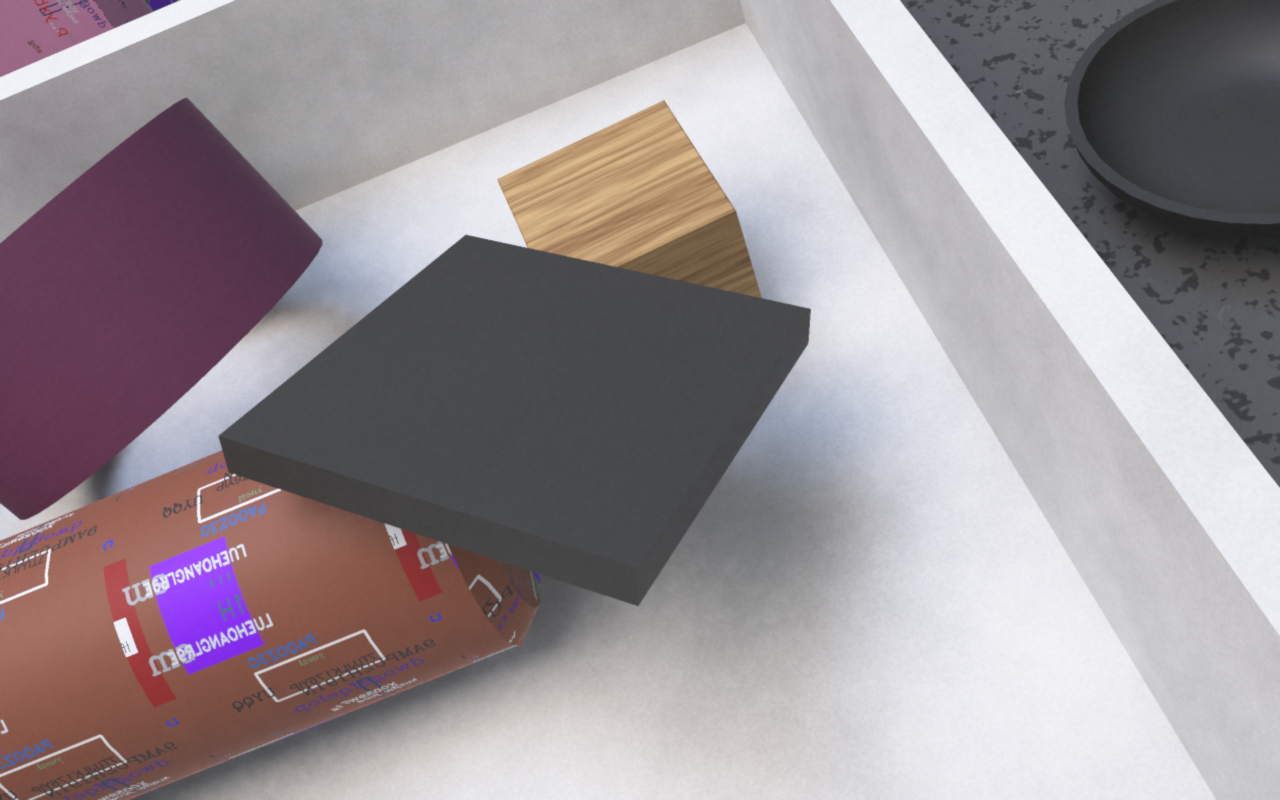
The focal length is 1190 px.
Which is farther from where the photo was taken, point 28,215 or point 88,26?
point 88,26

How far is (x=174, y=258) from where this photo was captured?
266mm

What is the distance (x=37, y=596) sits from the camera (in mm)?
233

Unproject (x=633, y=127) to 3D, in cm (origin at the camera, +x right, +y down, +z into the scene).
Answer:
(-0.2, -6.7, 29.2)

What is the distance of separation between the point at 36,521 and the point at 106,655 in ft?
0.42

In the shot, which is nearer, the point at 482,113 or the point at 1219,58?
the point at 1219,58

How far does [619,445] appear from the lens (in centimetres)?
20.8

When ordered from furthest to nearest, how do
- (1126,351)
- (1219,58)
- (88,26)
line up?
(88,26)
(1219,58)
(1126,351)

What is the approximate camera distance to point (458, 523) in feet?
0.64

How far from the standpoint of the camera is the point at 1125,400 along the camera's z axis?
0.598 ft

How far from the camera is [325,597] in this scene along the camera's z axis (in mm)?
227

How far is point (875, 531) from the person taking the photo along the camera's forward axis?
26.2 cm

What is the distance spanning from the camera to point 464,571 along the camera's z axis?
0.23 metres

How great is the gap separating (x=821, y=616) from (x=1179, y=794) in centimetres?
7.5

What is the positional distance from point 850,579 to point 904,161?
0.09 meters

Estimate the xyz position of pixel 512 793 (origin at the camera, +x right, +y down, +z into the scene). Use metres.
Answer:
(-0.027, 0.082, 0.249)

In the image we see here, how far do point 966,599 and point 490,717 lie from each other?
10.5 cm

